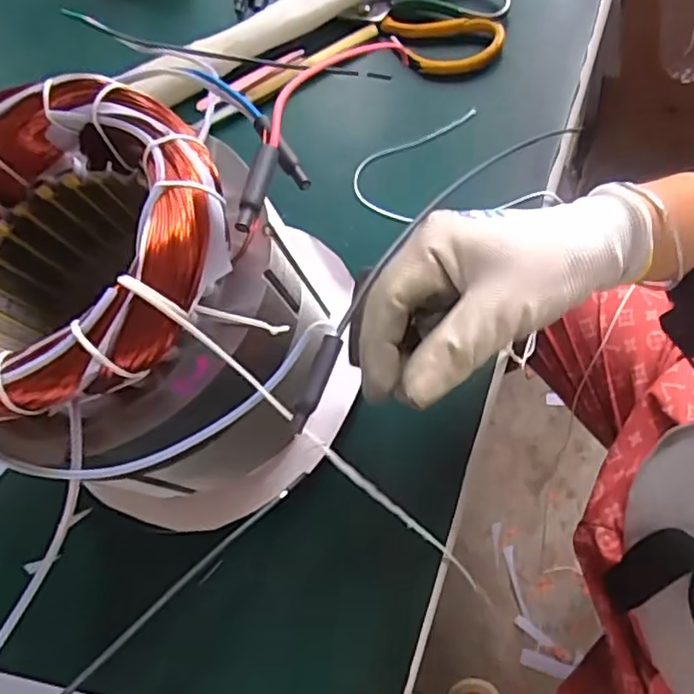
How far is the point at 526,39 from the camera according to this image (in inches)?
18.63

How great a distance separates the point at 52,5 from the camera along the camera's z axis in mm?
599

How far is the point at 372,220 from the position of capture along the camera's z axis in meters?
0.437

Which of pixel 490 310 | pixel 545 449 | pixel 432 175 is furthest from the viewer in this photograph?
pixel 545 449

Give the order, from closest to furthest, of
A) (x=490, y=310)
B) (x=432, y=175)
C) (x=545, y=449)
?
(x=490, y=310) → (x=432, y=175) → (x=545, y=449)

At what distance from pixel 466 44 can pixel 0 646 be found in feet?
1.626

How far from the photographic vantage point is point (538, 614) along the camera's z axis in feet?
3.271

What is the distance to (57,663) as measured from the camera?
1.270ft

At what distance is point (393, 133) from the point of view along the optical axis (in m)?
0.460

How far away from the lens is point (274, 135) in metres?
0.256

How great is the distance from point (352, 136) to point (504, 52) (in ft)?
0.465

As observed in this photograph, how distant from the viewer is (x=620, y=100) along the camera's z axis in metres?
1.029

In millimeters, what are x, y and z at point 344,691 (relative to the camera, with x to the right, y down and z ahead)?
(4, 172, 334)

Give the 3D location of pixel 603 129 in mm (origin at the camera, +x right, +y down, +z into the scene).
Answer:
(490, -413, 1084)

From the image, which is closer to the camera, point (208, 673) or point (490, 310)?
point (490, 310)

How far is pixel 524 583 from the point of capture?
40.07 inches

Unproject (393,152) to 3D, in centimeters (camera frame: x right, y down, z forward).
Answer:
(3.9, -14.6, 45.6)

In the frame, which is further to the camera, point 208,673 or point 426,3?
point 426,3

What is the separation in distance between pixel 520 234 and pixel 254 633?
250 mm

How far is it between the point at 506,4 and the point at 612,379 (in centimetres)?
34.6

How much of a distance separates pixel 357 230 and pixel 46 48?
0.352m

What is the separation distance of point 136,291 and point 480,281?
13.3 centimetres

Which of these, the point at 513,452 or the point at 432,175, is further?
the point at 513,452
